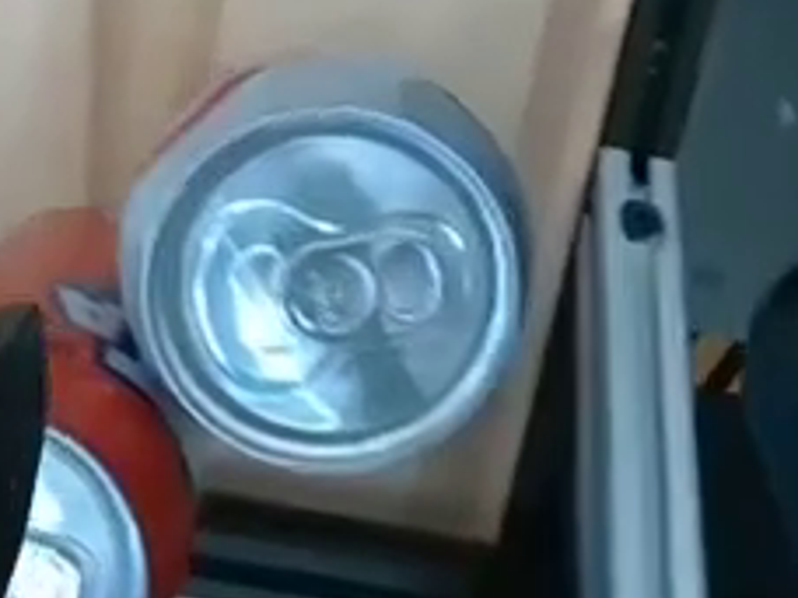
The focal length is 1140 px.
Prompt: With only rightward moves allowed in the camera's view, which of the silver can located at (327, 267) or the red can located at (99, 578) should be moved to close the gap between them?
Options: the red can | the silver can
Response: the red can

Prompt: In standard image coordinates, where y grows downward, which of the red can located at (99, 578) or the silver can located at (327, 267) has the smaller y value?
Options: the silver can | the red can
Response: the silver can

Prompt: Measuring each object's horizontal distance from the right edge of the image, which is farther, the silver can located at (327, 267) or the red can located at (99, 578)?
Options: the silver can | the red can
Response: the red can

